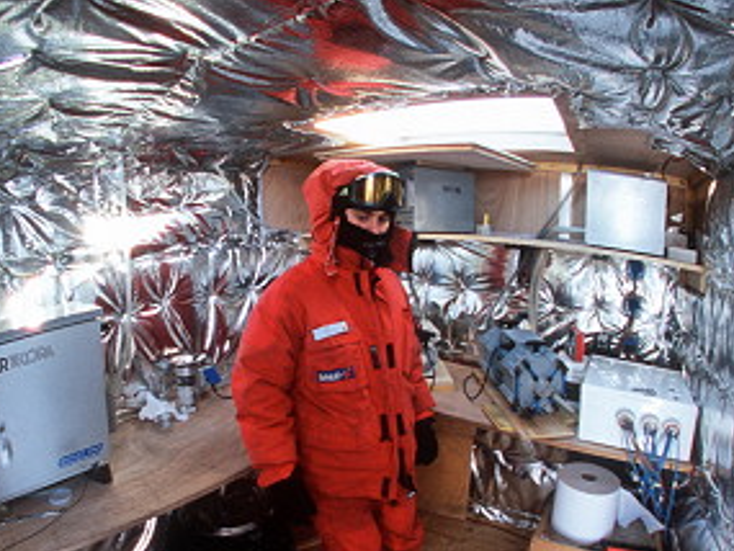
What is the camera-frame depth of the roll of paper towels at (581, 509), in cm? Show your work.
Edge pixels: (585, 462), (585, 546)
Physical size across the line of sight ≈ 31.9 cm
Size in pixels = 546 − 462 = 84 px
Focal length ≈ 570 px
Distance from the camera = focal length × physical size / size in pixels = 570 × 31.9 / 84 = 216.5 cm
